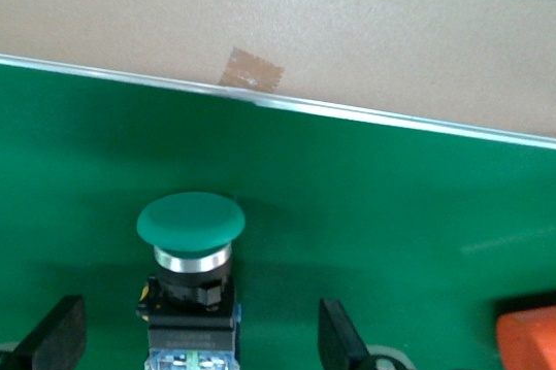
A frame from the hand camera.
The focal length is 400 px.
Q1. If the robot grabbed at the view's centre and missed the belt at (3,224), which way should the next attempt move, left or right?
A1. left

Q2. For someone being photographed and looking back at this camera, is the green-capped button at (192,275) on their right or left?
A2. right

Q3. To set a sponge in the same half of the image as the belt at (3,224), should the robot put it in the right or left half?
A3. left

Q4. Pushed sideways the short way to the frame's border, which border does the green-capped button at (192,275) hit, left or right?
A4. left

